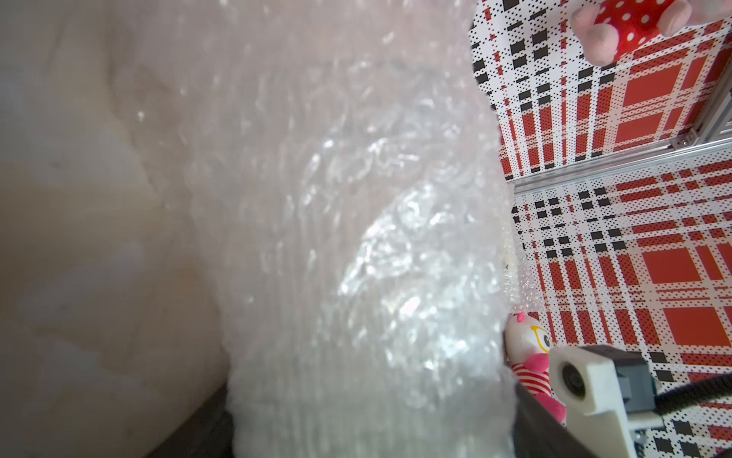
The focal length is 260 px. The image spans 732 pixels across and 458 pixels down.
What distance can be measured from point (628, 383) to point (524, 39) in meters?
0.508

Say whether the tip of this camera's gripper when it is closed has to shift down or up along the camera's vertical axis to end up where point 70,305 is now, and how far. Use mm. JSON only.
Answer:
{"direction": "up", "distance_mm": 34}

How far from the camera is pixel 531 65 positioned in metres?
0.488

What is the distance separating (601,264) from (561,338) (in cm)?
19.2

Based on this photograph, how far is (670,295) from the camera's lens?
0.537 m

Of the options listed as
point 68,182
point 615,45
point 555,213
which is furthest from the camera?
point 555,213

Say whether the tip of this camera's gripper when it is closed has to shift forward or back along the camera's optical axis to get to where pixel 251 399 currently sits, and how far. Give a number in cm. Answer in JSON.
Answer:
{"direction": "back", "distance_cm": 3.7}

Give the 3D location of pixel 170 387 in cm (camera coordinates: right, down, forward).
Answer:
(-5.6, 4.2, 7.2)

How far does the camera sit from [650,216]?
598 mm

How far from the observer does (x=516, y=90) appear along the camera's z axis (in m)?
0.534

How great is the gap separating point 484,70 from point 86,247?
1.984 feet

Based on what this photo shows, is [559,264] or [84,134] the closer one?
[84,134]

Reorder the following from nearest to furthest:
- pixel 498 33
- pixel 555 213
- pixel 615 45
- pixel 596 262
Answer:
pixel 615 45 < pixel 498 33 < pixel 596 262 < pixel 555 213

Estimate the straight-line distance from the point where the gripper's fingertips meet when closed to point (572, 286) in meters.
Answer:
0.741

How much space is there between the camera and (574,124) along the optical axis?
587 mm

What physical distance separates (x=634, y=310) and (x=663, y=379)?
125mm

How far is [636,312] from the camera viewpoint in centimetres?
55.7

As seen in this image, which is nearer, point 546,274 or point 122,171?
point 122,171

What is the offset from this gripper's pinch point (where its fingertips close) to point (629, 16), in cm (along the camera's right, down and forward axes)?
(34.1, -31.0, 24.1)

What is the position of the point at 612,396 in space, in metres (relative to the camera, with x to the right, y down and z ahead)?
(0.149, 0.097, 0.157)

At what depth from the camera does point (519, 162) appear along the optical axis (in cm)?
71.3

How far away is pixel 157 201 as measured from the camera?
7.4 centimetres

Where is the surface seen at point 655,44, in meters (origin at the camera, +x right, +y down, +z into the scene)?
(0.484, -0.290, 0.434)

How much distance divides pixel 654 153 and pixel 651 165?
2.8cm

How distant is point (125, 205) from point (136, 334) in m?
0.032

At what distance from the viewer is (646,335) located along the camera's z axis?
1.760 feet

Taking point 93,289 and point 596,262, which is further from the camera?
point 596,262
